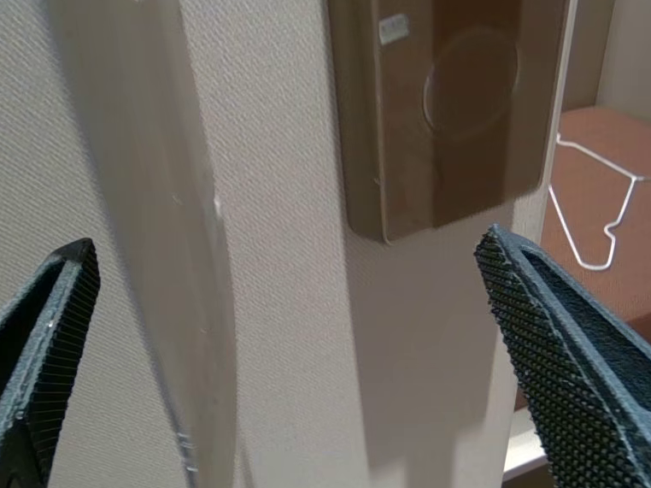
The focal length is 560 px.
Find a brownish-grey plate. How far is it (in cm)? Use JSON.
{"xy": [445, 96], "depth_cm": 17.4}
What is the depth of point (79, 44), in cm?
15.5
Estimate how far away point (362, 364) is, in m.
0.270
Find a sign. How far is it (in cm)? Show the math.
Position in the image: (193, 319)
Opposite edges: (119, 254), (223, 229)
Size in pixels = sqrt((223 - 119)**2 + (254 - 229)**2) = 107 px
Actual size ~ 3.8 cm
Depth = focal length * actual size / size in pixels = 560 * 3.8 / 107 = 19.9 cm
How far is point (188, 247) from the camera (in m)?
0.200
